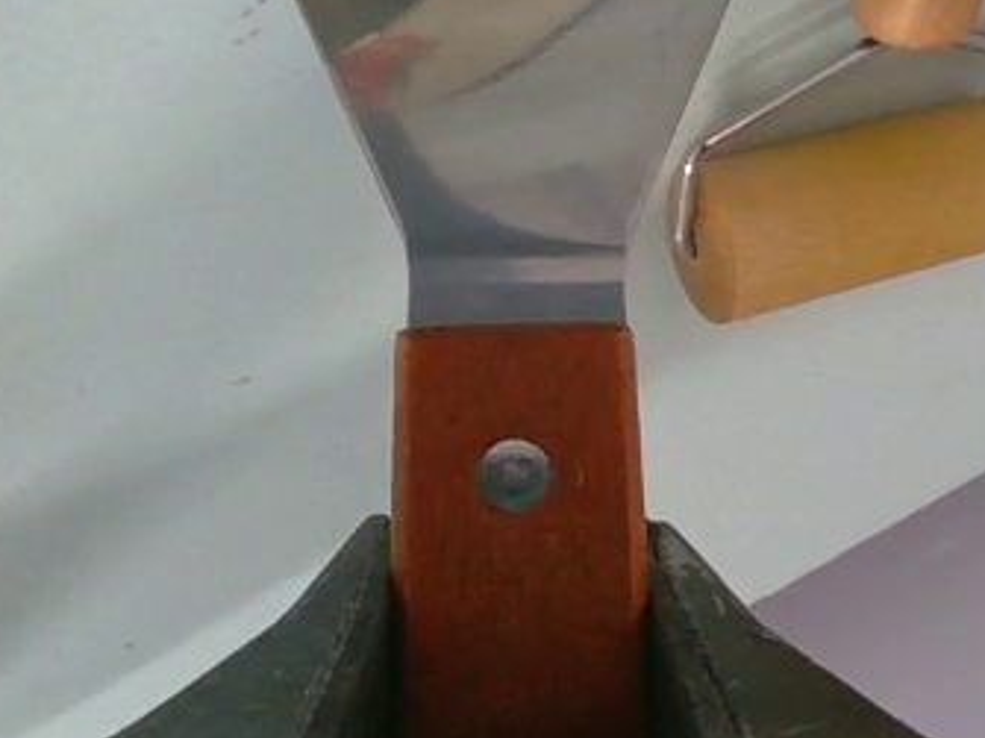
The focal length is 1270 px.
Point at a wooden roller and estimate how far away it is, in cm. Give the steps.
Position in the image: (845, 210)
Edges: (846, 129), (883, 278)
Apparent size = √((883 - 846)² + (278 - 129)²) = 154 px
Real size ≈ 3.8 cm
Depth = focal length × real size / apparent size = 1270 × 3.8 / 154 = 31.3 cm
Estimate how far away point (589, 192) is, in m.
0.120
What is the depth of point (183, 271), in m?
0.287
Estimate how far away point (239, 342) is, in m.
0.309
